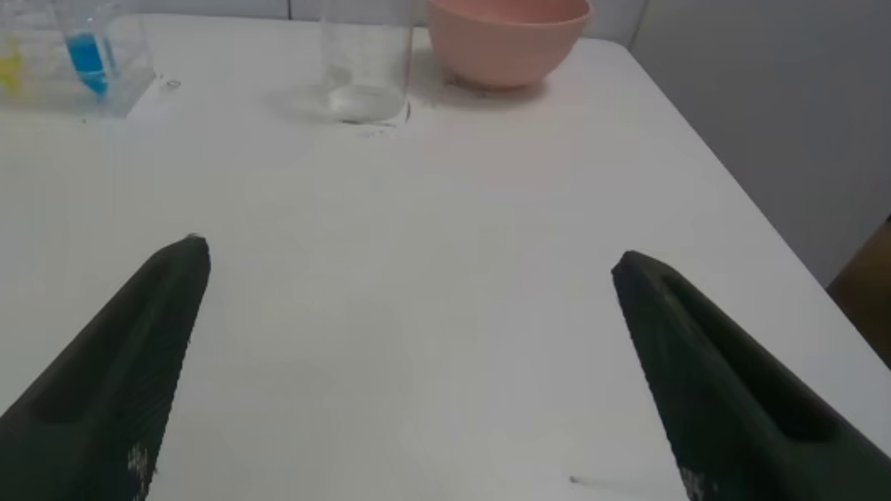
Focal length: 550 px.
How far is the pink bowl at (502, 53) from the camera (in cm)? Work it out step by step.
Actual span: about 12.6 cm
Edges: (431, 32), (581, 32)
Span in pixels = 581 - 431 = 150 px
Distance = focal length * actual span / span in pixels = 550 * 12.6 / 150 = 46.2 cm
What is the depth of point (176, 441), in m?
0.238
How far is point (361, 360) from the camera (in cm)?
27.5
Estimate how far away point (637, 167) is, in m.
0.424
